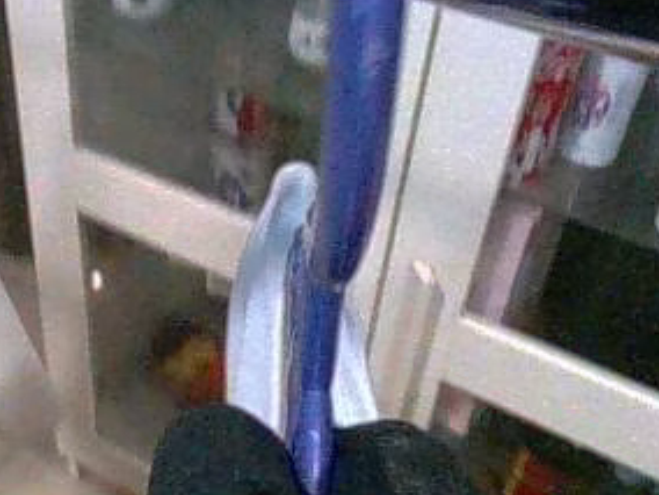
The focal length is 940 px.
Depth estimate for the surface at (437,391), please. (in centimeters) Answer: 72.9 cm
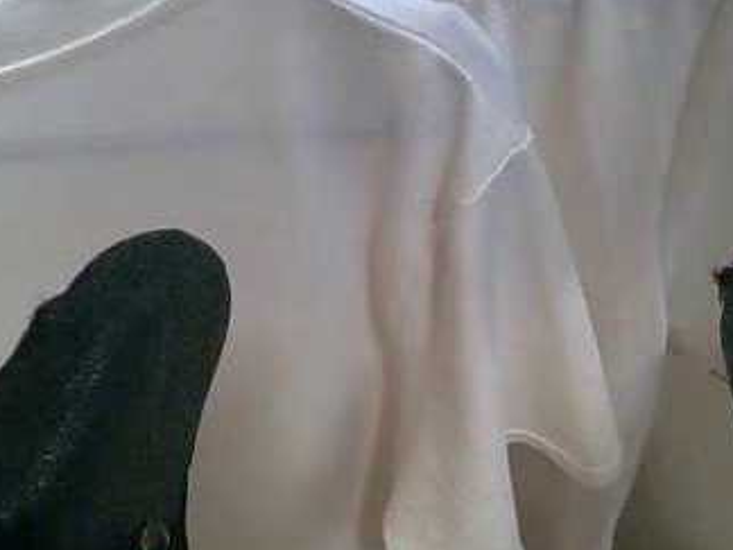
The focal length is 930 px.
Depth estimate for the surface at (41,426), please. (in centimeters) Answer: 6.7 cm
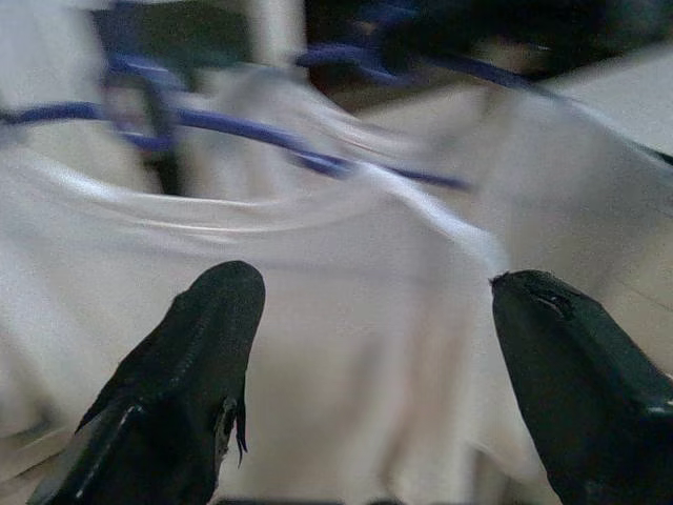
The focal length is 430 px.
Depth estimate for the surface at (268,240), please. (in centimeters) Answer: 23.1 cm
